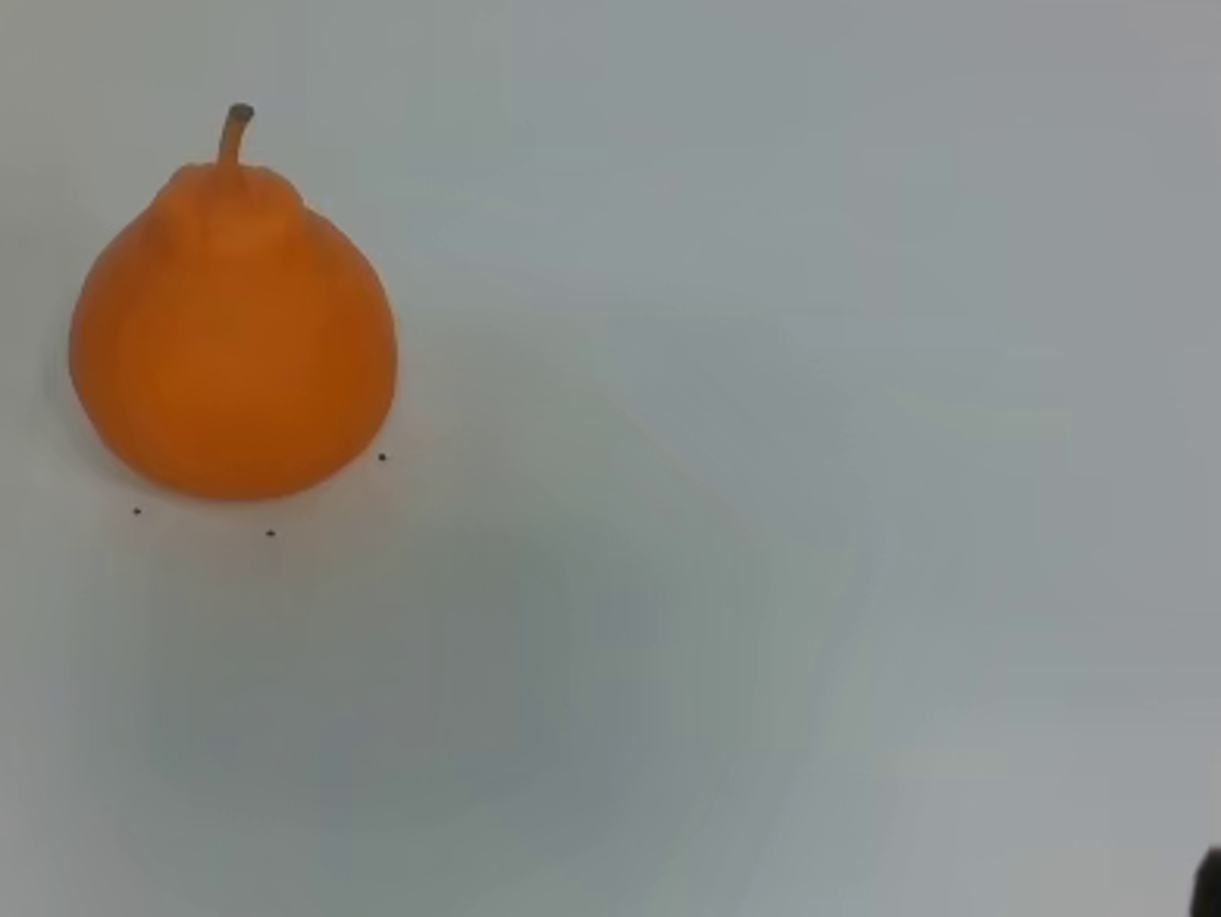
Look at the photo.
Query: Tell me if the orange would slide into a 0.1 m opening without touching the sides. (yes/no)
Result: Yes
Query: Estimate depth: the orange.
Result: 0.459 m
